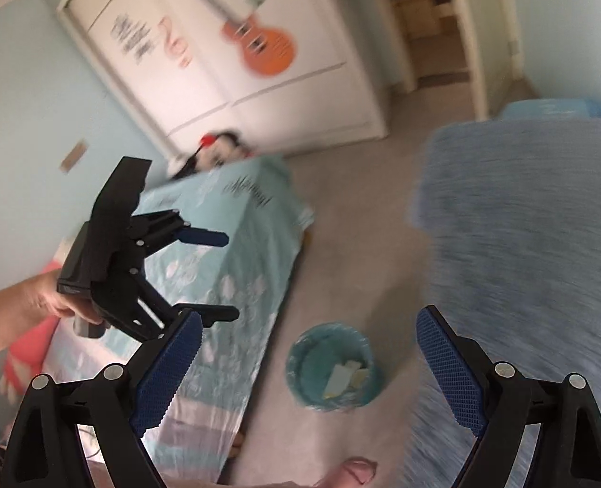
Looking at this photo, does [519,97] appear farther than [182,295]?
Yes

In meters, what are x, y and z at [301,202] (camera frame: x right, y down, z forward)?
(0.005, -0.178, 1.239)

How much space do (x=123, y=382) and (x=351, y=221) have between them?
1278mm

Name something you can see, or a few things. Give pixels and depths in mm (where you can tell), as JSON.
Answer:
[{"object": "doorway", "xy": [434, 9], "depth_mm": 2119}, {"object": "bin", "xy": [305, 352], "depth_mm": 782}, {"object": "white wardrobe", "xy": [305, 42], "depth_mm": 1239}, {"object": "teal flowered duvet", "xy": [234, 247]}, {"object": "fuzzy blue blanket", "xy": [543, 256], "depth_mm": 167}]

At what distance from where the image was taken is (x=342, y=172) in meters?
1.55

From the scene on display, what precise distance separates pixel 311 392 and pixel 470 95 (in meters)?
1.86

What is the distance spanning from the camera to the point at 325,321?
106.7 cm

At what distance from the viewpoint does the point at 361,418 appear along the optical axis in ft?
2.60

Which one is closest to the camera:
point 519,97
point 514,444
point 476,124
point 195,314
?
point 514,444

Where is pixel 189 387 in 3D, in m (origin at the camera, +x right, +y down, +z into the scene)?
(-0.313, 0.405, 0.713)

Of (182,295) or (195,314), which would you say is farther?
(182,295)

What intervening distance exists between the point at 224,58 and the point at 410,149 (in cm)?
119.0

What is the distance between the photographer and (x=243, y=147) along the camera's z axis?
1.97m

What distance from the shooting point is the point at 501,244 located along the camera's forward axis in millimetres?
191

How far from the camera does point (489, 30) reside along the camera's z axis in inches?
36.78

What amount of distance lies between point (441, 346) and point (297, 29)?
1562 millimetres

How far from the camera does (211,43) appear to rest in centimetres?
134.1

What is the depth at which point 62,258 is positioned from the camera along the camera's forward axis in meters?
1.32
